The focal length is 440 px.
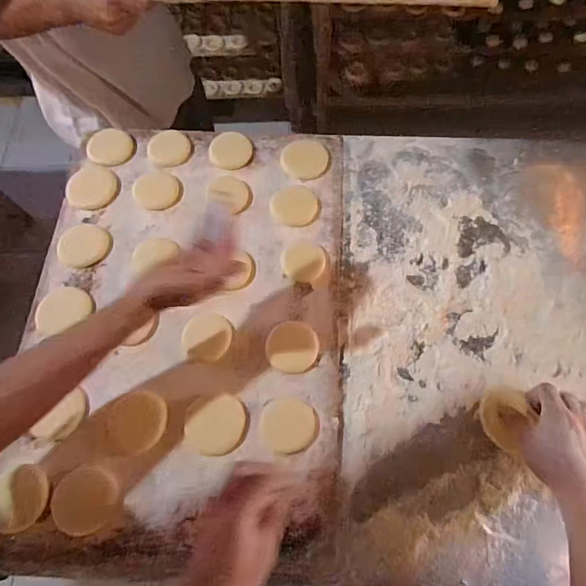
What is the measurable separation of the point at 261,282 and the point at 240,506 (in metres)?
0.309

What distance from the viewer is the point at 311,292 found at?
61.9 centimetres

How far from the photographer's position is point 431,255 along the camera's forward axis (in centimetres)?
63.9

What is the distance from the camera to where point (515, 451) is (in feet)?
1.748

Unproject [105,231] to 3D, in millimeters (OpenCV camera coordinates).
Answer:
(-277, -92, 665)

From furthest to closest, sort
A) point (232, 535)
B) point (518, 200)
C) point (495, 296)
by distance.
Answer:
point (518, 200)
point (495, 296)
point (232, 535)

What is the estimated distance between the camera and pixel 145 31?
86.8cm

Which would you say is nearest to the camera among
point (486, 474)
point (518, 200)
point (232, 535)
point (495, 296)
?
point (232, 535)

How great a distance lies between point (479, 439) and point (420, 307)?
182 millimetres

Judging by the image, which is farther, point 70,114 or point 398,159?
point 70,114

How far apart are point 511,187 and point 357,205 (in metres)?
0.246

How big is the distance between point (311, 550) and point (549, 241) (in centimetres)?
53.1

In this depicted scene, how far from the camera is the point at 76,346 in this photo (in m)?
0.476

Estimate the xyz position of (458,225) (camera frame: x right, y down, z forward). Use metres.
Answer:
(0.253, -0.103, 0.653)

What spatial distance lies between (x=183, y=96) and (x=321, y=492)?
0.881 meters

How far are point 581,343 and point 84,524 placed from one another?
25.84 inches

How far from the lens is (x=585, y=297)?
1.961 ft

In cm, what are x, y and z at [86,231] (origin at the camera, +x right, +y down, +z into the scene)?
(-30.1, -9.1, 65.8)

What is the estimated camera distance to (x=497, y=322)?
0.592 meters

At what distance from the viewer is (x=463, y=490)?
524mm

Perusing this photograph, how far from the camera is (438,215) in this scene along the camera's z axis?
25.94 inches

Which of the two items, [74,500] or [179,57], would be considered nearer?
[74,500]

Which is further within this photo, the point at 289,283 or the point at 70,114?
the point at 70,114
